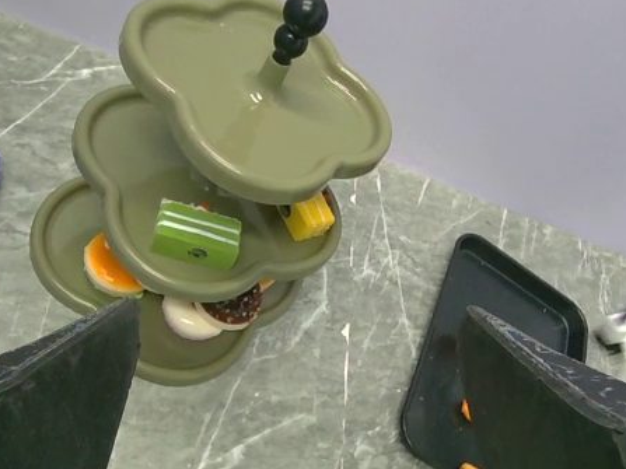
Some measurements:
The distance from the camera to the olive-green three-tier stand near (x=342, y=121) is 43 cm.
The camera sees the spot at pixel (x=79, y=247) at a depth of 54 cm.
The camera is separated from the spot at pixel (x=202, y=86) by 37 cm.
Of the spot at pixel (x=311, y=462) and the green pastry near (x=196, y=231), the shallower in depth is the green pastry near (x=196, y=231).
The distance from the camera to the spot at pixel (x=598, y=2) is 60 cm.
